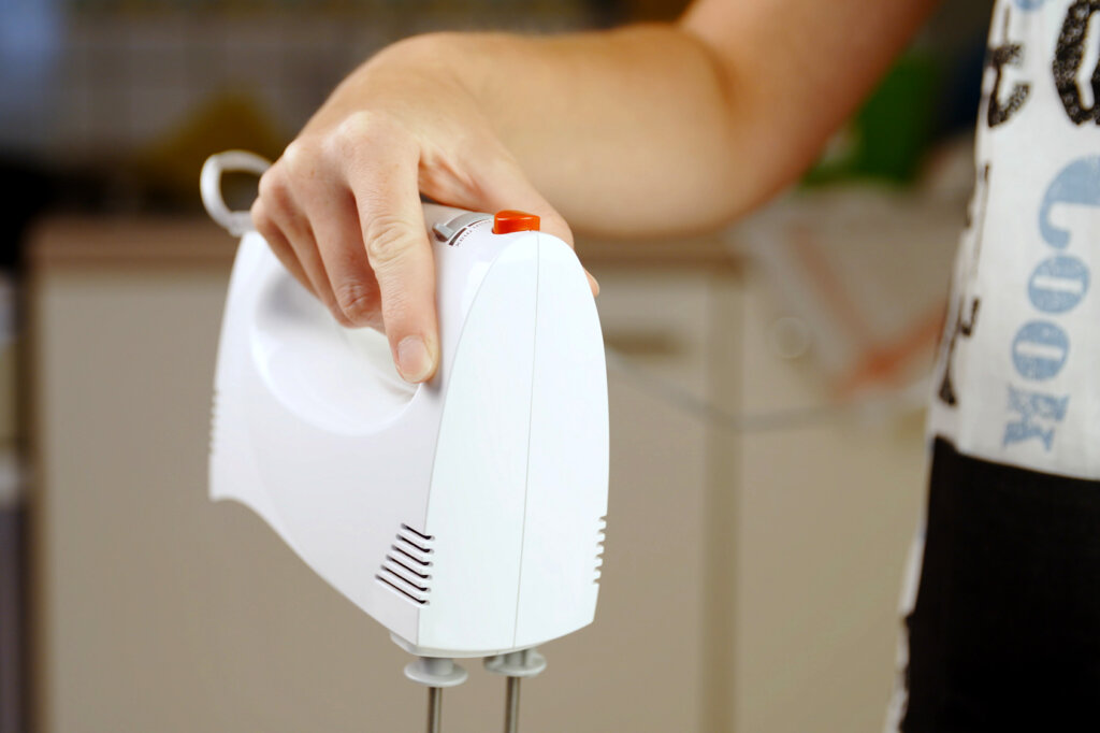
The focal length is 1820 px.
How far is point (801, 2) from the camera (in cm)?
83.8
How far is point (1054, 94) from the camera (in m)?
0.697
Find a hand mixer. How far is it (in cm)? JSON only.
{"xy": [434, 450], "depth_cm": 56.3}
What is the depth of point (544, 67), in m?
0.744
